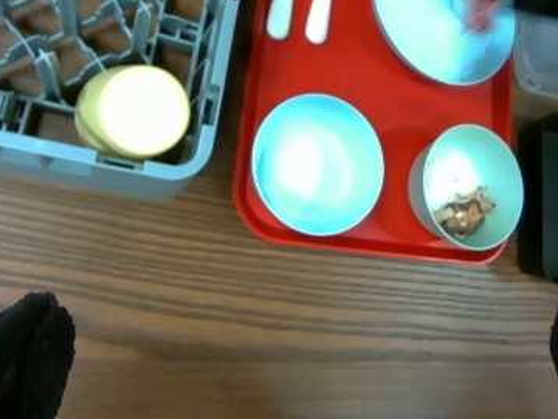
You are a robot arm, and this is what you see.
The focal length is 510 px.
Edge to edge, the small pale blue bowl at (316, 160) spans 0.114 metres.
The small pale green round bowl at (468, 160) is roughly 0.115 metres across.
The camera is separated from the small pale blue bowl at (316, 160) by 0.467 metres.
